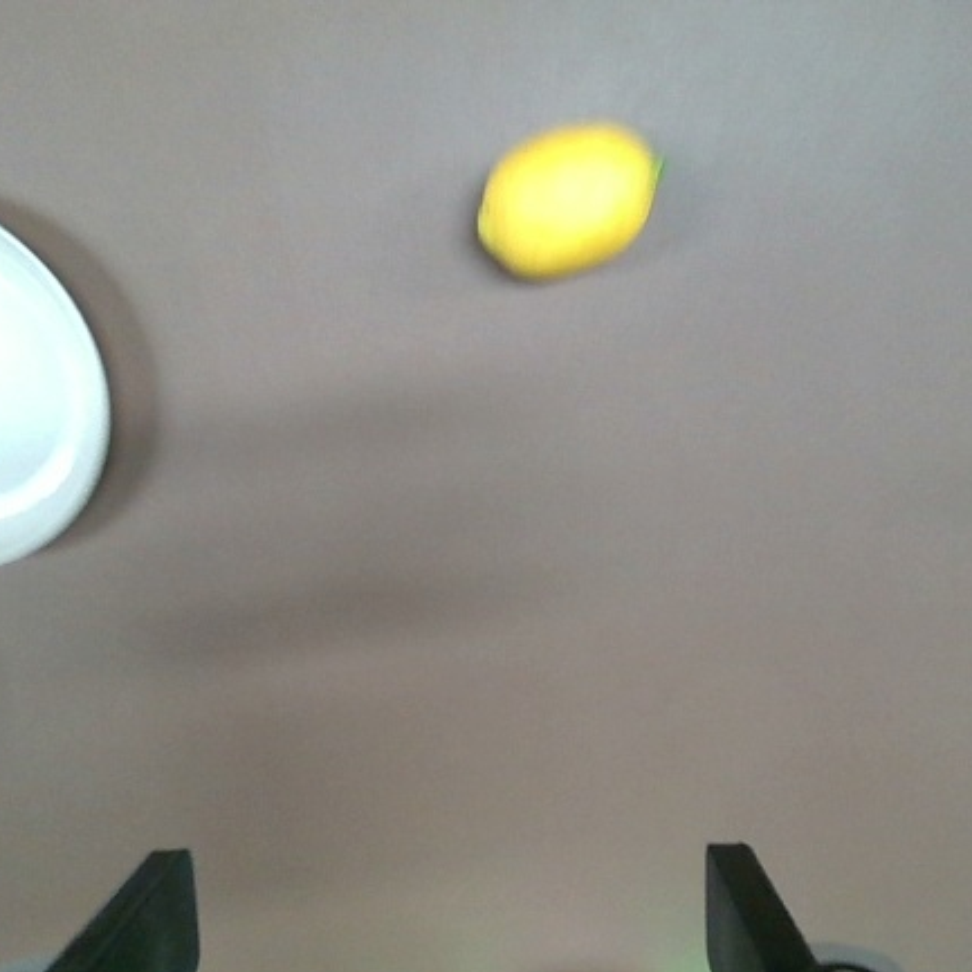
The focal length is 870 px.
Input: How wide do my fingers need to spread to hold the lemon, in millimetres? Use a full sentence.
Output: The span of the lemon from edge to edge is 63 mm.
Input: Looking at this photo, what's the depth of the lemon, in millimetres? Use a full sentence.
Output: The distance between the lens and the lemon is 390 mm.
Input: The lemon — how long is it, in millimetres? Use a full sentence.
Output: From one end to the other, the lemon is roughly 92 mm.
